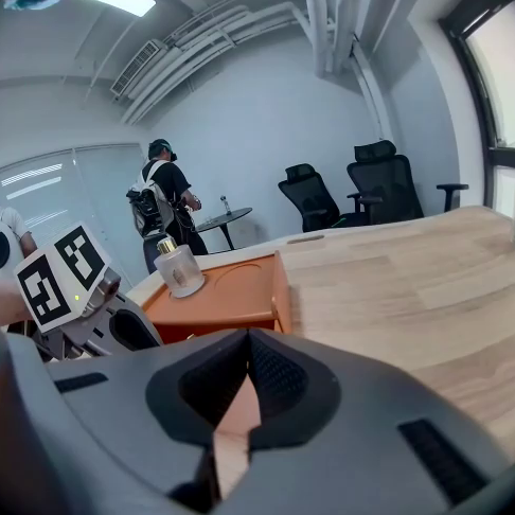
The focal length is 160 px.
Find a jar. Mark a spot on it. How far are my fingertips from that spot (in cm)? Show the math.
Where the fingertips would meet: pixel (238, 325), depth ≈ 10.7 cm
Jar: pixel (179, 268), depth ≈ 25.2 cm
Ahead = object depth - fingertip depth = 25.2 - 10.7 = 14.5 cm
Right of the fingertips ≈ -10.6 cm
Down from the fingertips ≈ -2.2 cm
Total distance = √(ahead² + right² + down²) = √(14.5² + (-10.6)² + (-2.2)²) = 18.1 cm
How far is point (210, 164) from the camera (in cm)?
203.6
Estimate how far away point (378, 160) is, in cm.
92.1
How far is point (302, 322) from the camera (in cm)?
21.8
